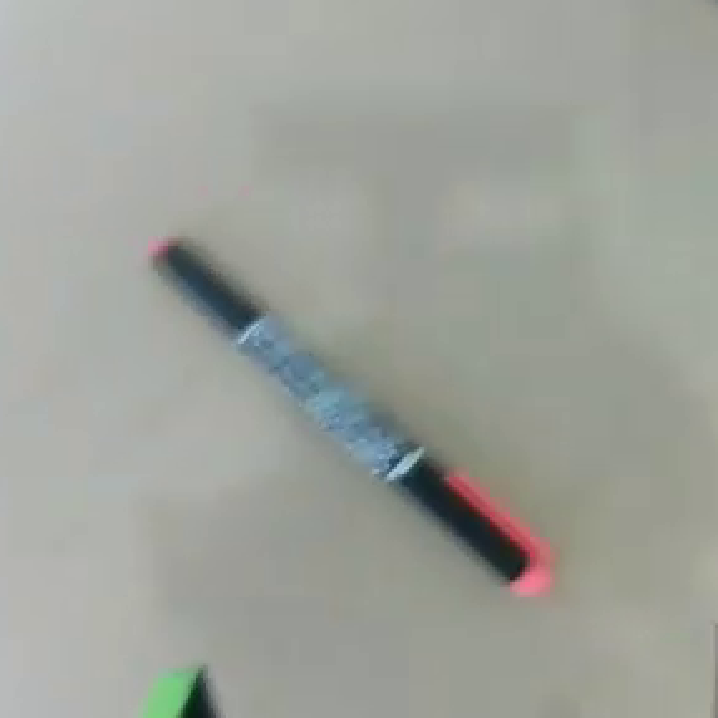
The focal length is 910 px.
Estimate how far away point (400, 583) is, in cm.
24.9
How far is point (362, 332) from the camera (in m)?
0.238
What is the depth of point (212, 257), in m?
0.235
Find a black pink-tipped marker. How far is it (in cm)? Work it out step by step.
Position in the image: (330, 402)
Edges: (150, 251), (547, 582)
Apparent size = √((547 - 150)² + (582 - 251)²) = 517 px
Physical size ≈ 13.8 cm
Distance from the camera = focal length × physical size / apparent size = 910 × 13.8 / 517 = 24.3 cm
